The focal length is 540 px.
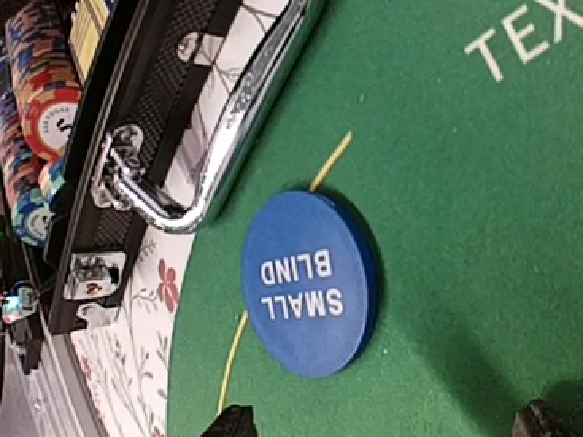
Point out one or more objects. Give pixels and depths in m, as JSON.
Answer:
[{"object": "blue Small Blind disc", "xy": [308, 283], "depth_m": 0.135}]

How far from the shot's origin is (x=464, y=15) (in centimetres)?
10.1

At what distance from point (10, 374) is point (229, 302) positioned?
43.5 cm

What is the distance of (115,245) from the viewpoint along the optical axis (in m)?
0.213

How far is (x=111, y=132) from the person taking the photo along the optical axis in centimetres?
17.1

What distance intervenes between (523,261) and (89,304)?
0.191 meters

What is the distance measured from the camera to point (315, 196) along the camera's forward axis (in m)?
0.133

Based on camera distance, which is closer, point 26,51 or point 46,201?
point 46,201

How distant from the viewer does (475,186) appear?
0.102 meters

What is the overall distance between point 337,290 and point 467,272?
3.4 centimetres

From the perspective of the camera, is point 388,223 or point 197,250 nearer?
point 388,223

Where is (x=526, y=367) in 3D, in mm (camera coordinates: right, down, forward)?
(44, 30, 95)

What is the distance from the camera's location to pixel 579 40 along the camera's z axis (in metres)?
0.083

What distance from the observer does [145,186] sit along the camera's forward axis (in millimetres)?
174

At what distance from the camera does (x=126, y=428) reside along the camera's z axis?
25.4 centimetres

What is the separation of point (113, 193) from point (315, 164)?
8.2cm

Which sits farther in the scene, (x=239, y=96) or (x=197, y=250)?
(x=197, y=250)

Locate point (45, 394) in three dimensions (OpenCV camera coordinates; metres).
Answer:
(-0.192, 0.138, 0.378)
